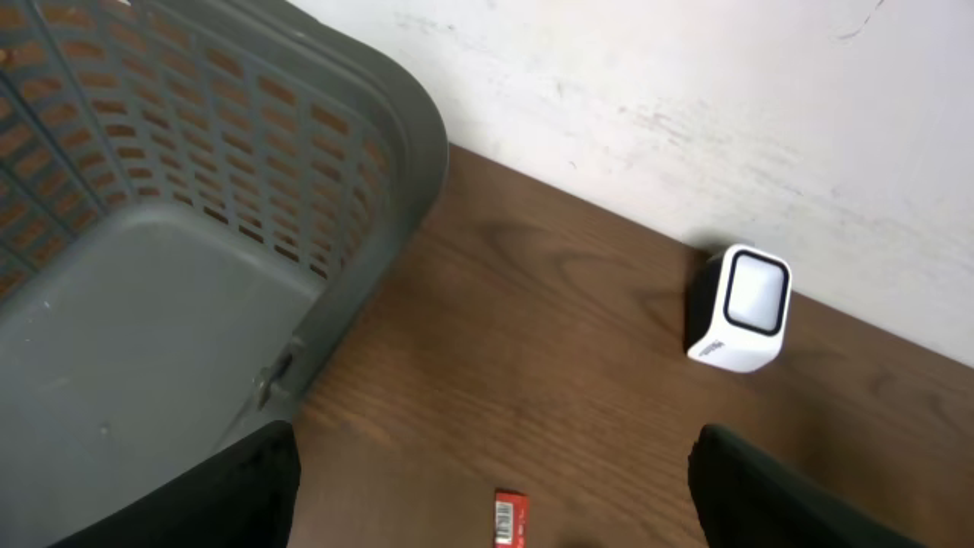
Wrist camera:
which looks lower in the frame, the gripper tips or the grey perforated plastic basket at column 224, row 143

The gripper tips

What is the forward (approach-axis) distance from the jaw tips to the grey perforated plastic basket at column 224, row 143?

Roughly 309 mm

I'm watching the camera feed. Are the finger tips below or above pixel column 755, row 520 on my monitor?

Above

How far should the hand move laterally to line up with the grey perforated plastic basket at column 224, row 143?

203 mm to the left

